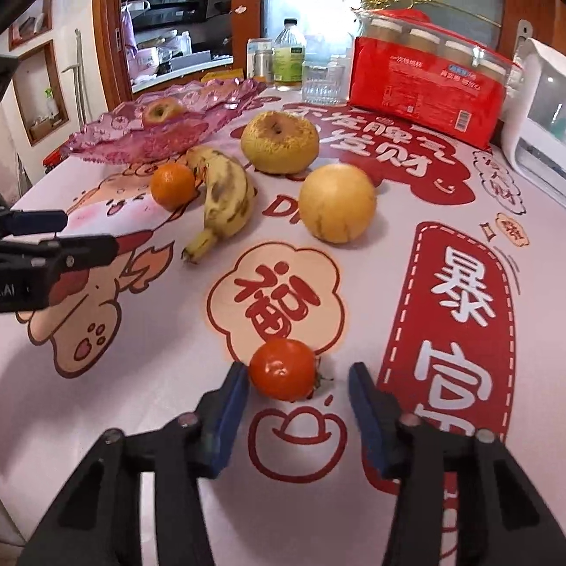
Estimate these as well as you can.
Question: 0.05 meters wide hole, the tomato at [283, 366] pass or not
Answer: Yes

